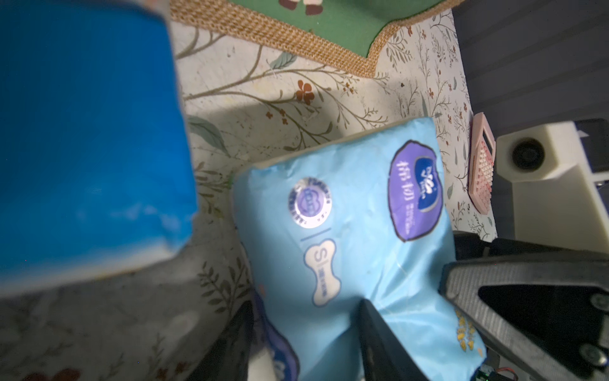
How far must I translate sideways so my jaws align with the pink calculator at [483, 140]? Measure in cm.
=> 30.6 centimetres right
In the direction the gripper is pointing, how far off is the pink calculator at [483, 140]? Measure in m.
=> approximately 0.298 metres
